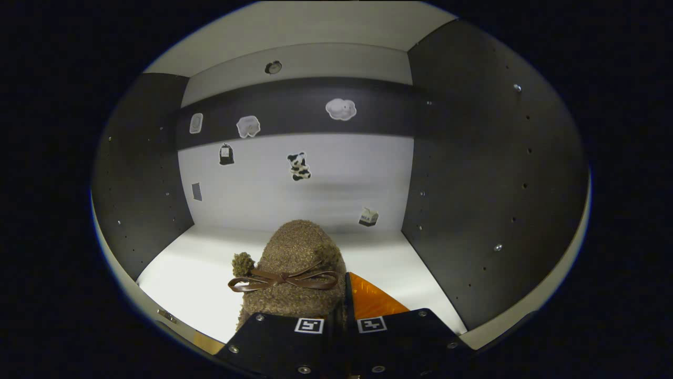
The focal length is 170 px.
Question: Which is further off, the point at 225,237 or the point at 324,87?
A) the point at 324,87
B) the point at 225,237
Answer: B) the point at 225,237

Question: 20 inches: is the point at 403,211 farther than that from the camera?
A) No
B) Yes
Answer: A) No

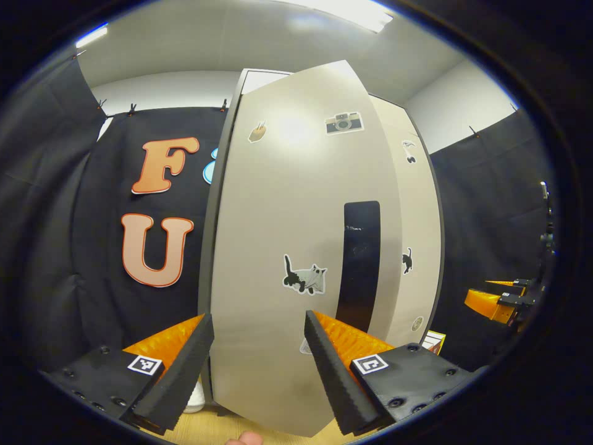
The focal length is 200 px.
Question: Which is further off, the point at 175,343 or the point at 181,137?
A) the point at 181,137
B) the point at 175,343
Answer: A) the point at 181,137

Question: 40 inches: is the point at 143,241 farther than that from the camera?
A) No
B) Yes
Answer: A) No

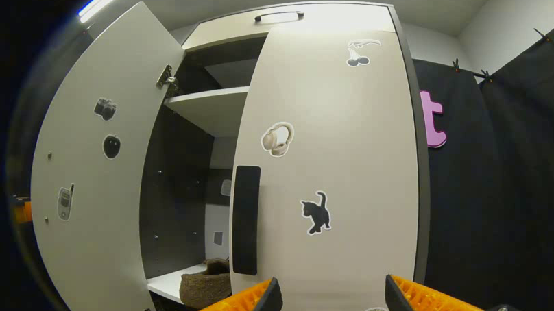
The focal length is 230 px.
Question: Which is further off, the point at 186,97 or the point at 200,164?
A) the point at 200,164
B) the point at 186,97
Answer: A) the point at 200,164

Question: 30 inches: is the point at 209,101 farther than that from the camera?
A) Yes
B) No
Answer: B) No

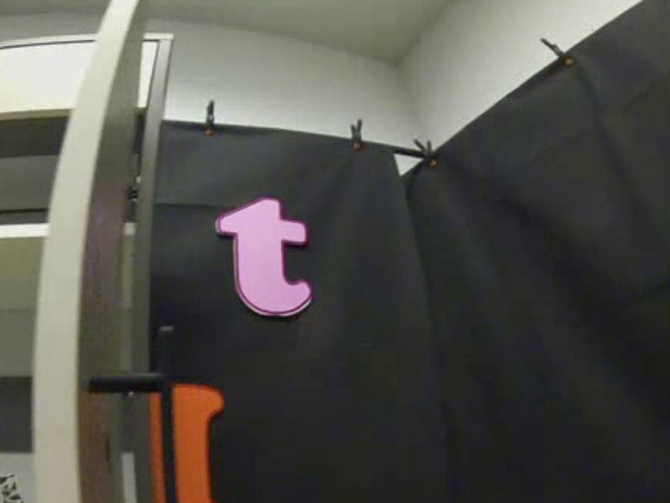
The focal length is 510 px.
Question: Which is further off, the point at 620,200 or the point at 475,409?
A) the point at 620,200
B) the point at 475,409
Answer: B) the point at 475,409

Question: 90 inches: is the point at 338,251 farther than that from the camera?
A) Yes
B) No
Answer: B) No

